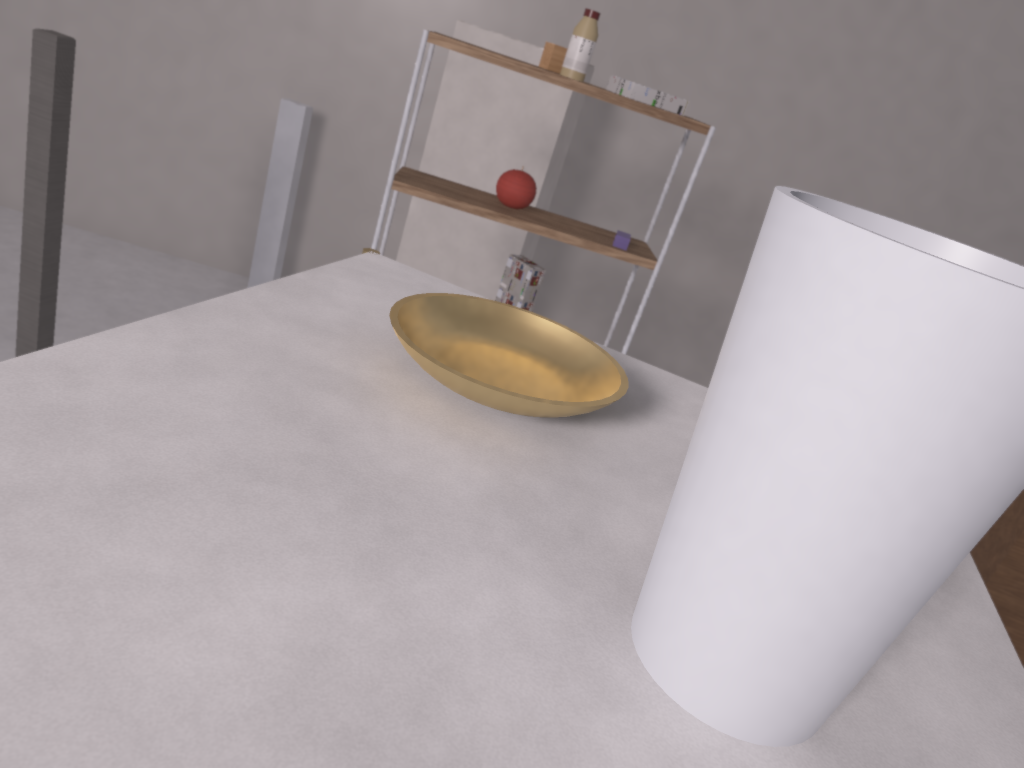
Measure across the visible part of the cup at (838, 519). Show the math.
Physical size ≈ 11.8 cm
Endpoints: (763, 744), (934, 233)
Size in the image = √((934 - 763)² + (744 - 233)²) = 539 px
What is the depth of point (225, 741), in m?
0.127
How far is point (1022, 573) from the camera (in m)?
2.165
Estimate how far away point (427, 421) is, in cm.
24.9
